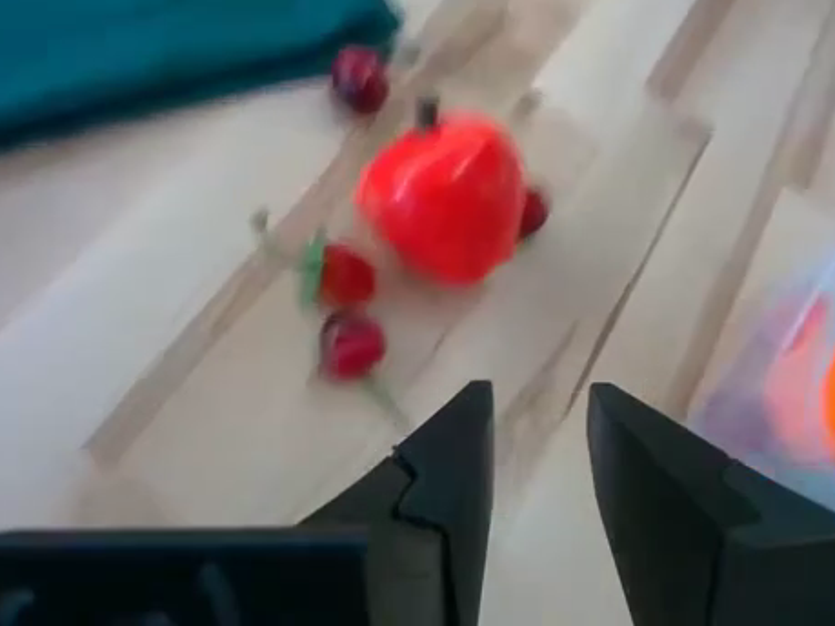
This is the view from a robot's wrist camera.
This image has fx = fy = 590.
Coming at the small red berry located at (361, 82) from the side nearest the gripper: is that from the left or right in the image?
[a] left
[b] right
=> [b]
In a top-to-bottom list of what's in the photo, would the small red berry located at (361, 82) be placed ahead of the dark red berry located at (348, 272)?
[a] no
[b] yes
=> [b]
